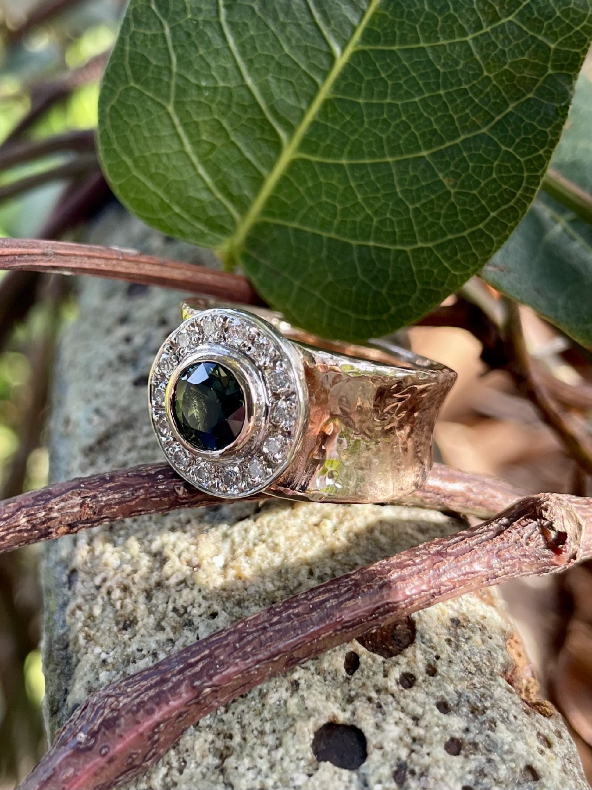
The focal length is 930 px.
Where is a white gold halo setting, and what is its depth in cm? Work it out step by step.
Location: (257, 389)
Edge pixels: (221, 307), (243, 495)
Apparent size = sqrt((243 - 221)**2 + (495 - 307)**2) = 189 px
Actual size ~ 1.3 cm
Distance = focal length * actual size / apparent size = 930 * 1.3 / 189 = 6.4 cm
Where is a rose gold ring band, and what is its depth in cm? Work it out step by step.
Location: (355, 416)
Edge pixels: (203, 298), (419, 485)
Apparent size = sqrt((419 - 203)**2 + (485 - 298)**2) = 286 px
Actual size ~ 2.0 cm
Distance = focal length * actual size / apparent size = 930 * 2.0 / 286 = 6.5 cm
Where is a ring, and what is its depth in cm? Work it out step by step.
Location: (290, 409)
Edge pixels: (148, 383), (432, 433)
Apparent size = sqrt((432 - 148)**2 + (433 - 383)**2) = 288 px
Actual size ~ 2.0 cm
Distance = focal length * actual size / apparent size = 930 * 2.0 / 288 = 6.5 cm
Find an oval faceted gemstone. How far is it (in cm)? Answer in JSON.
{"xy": [208, 406], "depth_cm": 6.3}
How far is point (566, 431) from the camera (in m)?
0.077
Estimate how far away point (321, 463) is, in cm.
6.5
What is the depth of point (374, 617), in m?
0.056
